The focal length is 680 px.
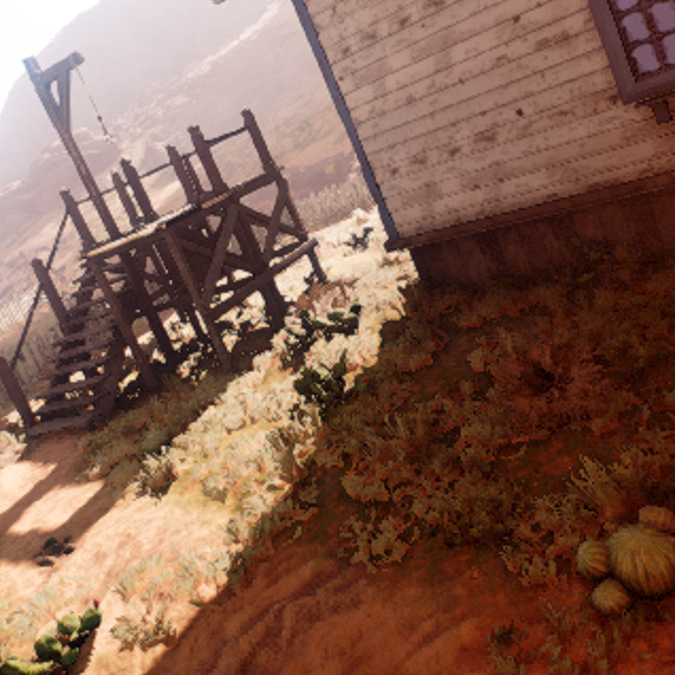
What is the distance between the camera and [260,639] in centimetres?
465

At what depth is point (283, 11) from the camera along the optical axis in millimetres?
56215

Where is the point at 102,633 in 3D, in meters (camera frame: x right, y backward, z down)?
(-1.77, -5.43, 2.17)

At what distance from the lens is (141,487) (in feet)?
25.0

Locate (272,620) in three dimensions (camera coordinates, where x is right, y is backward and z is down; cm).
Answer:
(-43, -476, 181)

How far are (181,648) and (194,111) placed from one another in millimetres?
52309

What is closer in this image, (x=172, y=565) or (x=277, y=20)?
(x=172, y=565)

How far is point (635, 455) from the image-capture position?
15.4 feet

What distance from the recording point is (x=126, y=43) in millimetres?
67890

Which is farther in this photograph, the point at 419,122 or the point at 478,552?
the point at 419,122

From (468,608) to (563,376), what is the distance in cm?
218

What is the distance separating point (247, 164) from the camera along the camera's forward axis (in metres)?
35.2

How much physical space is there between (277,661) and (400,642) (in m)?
0.81

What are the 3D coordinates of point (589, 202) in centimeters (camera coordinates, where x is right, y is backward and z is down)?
(280, -753, -154)

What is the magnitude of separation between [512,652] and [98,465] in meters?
5.99

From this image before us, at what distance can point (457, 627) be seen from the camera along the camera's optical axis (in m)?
4.06

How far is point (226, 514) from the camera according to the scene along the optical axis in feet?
20.8

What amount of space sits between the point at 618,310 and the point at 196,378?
6.19 m

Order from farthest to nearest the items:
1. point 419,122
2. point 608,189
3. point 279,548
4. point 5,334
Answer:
1. point 5,334
2. point 419,122
3. point 608,189
4. point 279,548

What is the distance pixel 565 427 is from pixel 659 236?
3.49 metres

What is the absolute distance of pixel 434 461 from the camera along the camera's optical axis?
549 cm

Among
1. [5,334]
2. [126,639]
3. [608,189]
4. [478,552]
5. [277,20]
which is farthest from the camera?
[277,20]

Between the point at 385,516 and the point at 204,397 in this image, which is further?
the point at 204,397
